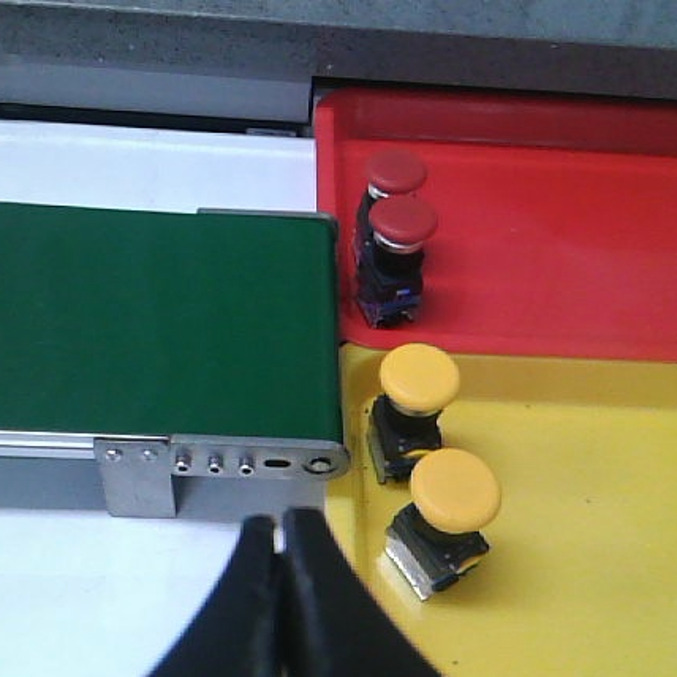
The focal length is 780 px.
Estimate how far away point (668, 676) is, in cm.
35.0
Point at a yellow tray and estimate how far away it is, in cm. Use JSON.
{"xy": [619, 625], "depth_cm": 36.4}
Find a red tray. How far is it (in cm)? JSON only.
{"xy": [611, 230], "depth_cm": 53.8}
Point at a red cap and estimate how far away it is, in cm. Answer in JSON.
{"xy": [397, 173], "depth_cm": 44.7}
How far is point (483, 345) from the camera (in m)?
0.428
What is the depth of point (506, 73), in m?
0.541
